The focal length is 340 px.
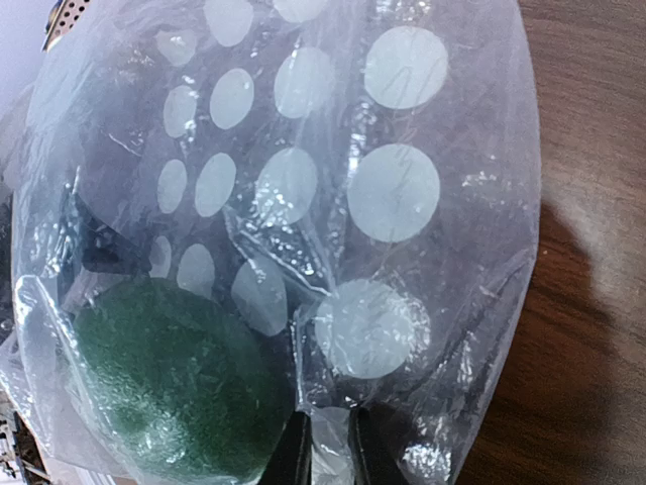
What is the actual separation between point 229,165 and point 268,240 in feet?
0.137

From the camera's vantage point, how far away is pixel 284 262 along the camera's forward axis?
0.370 ft

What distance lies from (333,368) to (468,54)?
0.103 m

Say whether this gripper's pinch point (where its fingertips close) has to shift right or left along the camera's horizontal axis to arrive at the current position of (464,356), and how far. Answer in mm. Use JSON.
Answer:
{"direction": "right", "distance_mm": 34}

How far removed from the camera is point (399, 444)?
0.085m

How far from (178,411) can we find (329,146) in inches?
3.71

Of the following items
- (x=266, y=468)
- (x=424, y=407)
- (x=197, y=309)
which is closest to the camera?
(x=266, y=468)

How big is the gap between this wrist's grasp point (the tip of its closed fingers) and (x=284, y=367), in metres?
0.026

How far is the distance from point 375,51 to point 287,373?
0.112 metres

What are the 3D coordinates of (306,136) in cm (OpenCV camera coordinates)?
(-0.7, -3.6, 11.5)

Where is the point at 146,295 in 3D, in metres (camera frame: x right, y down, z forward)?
(-0.061, 0.019, 0.104)

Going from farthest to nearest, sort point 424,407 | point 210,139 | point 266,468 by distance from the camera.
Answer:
1. point 210,139
2. point 424,407
3. point 266,468

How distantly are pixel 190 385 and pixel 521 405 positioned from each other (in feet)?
0.301

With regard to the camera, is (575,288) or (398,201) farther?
(398,201)

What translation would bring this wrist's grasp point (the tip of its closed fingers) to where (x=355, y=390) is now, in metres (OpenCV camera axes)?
(0.006, -0.011, 0.001)

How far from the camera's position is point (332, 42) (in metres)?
0.113

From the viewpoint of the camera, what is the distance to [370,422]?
3.14 inches

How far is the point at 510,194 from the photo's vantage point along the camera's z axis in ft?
0.258

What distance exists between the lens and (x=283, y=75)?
0.125 metres

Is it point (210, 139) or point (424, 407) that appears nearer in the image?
point (424, 407)

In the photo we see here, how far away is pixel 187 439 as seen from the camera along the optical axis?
82 millimetres

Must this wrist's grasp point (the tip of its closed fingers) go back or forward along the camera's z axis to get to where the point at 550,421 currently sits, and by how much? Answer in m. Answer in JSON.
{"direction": "back", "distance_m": 0.025}

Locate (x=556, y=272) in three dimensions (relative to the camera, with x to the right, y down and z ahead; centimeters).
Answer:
(5.7, 0.8, 7.2)

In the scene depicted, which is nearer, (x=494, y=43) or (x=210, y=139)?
(x=494, y=43)

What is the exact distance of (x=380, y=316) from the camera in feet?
0.306

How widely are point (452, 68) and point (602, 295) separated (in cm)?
7.5

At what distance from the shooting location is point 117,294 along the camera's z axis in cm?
10.2
